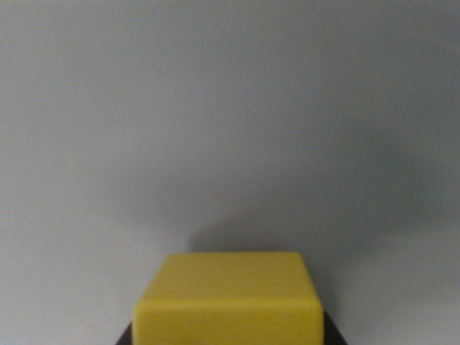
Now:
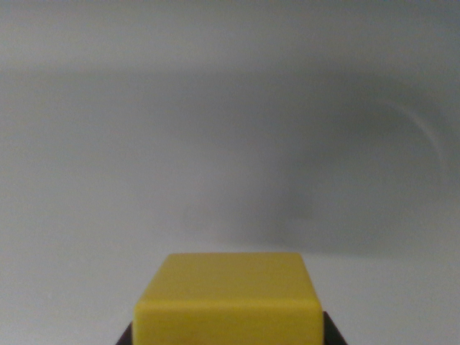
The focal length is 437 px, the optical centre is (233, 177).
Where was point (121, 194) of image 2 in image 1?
[75, 166]
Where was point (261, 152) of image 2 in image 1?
[266, 108]
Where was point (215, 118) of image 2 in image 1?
[204, 60]
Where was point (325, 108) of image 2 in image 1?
[354, 45]
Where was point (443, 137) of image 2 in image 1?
out of view
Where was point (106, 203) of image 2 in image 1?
[55, 179]
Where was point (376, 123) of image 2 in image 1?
[425, 65]
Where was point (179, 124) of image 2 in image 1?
[154, 69]
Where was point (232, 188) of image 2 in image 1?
[227, 157]
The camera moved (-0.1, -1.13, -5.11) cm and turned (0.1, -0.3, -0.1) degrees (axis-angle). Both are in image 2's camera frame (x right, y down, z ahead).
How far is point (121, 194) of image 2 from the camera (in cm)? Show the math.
Same point in image 1: (75, 166)
Lens distortion: small
Corrected for the turn = (75, 166) rotated by (-0.1, 0.3, 0.1) degrees = (78, 167)
Parallax in x = 78 - 121 = -43 px
Pixels from centre = 78 - 233 = -155 px
Depth = (focal length * move right - pixels from centre * move ahead) / parallax = (437 * (-0.1) - (-155) * (-5.11)) / (-43) = (-43.7 - 792.05) / (-43) = -835.75 / (-43) = 19.4 cm
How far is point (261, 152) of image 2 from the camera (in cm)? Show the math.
Same point in image 1: (266, 108)
Lens distortion: small
Corrected for the turn = (266, 108) rotated by (-0.1, 0.3, 0.1) degrees = (268, 109)
Parallax in y = 109 - 152 = -43 px
Pixels from centre = 109 - 177 = -68 px
Depth = (focal length * move down - pixels from centre * move ahead) / parallax = (437 * (-1.13) - (-68) * (-5.11)) / (-43) = (-493.81 - 347.48) / (-43) = -841.29 / (-43) = 19.6 cm
